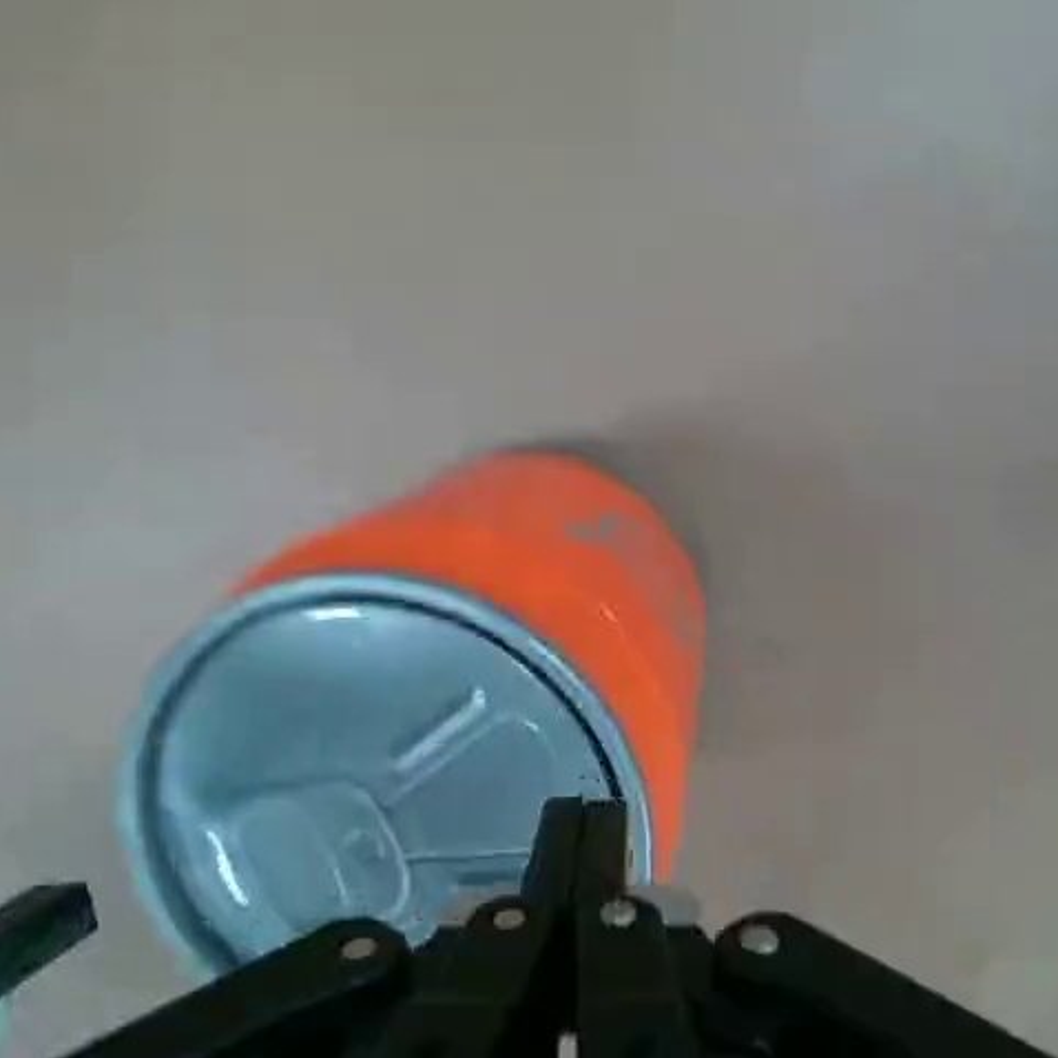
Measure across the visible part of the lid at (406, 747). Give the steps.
Real size ≈ 14.0 cm
Opposite edges: (124, 825), (591, 697)
Apparent size = √((591 - 124)² + (825 - 697)²) = 484 px
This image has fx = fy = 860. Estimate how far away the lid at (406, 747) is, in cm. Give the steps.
Depth = focal length · real size / apparent size = 860 · 14.0 / 484 = 24.9 cm
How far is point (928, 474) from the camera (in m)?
0.415
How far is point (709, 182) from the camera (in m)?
0.397
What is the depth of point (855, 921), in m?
0.473
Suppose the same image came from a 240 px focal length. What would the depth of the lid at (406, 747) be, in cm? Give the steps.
Depth = focal length · real size / apparent size = 240 · 14.0 / 484 = 6.9 cm
